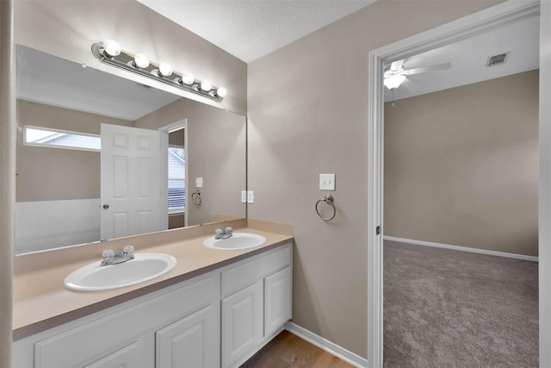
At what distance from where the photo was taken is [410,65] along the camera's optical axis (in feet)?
9.77

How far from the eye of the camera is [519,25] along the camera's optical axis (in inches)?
88.7

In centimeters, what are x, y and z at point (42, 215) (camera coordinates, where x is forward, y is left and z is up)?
(117, 123, -17)

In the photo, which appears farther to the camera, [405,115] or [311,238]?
[405,115]

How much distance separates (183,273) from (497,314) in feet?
8.97

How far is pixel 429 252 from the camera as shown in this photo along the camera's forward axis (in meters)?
3.76

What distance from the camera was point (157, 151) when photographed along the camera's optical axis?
1636 mm

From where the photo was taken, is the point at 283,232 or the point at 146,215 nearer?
the point at 146,215

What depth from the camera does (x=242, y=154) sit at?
7.11 ft

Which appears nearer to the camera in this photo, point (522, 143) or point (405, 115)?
point (522, 143)

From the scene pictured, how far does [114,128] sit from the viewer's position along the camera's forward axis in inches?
55.6

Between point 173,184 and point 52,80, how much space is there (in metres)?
0.89

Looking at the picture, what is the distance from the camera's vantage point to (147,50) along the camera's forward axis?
1.53 meters

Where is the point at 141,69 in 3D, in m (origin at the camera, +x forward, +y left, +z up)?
(1.48, 0.90, 0.77)

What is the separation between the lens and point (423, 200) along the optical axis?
163 inches

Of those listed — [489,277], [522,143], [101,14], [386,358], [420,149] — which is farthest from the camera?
[420,149]

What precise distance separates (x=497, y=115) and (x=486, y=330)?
3334mm

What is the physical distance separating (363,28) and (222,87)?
3.87 feet

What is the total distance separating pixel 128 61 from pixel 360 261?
2016 mm

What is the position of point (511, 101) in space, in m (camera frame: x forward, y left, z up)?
(3.38, -3.62, 1.27)

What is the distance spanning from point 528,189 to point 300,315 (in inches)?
155

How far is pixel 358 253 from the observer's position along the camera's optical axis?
152 centimetres

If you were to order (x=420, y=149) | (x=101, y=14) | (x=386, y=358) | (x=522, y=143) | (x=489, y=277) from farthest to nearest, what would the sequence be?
(x=420, y=149) > (x=522, y=143) > (x=489, y=277) > (x=386, y=358) > (x=101, y=14)
